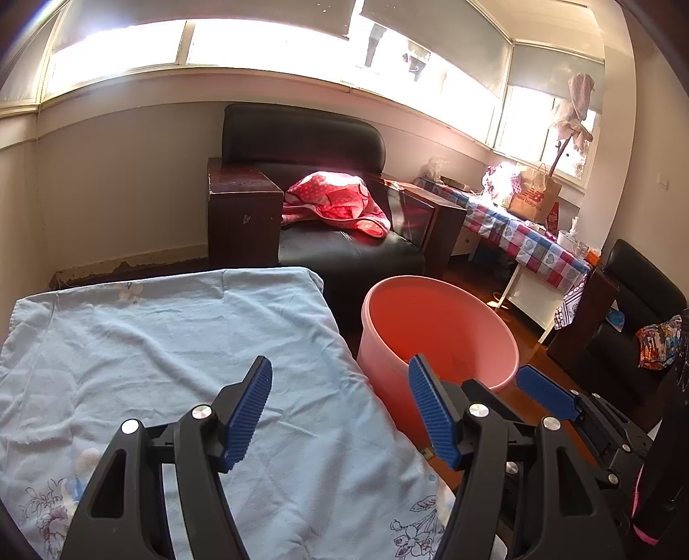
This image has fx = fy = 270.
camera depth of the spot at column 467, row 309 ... 16 in
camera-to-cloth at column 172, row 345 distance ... 10 in
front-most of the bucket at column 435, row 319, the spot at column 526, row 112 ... the bucket at column 435, row 319
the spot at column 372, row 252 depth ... 34 in
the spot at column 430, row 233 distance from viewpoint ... 36 in
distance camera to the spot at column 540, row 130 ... 57 in
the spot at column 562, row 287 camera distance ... 41 in
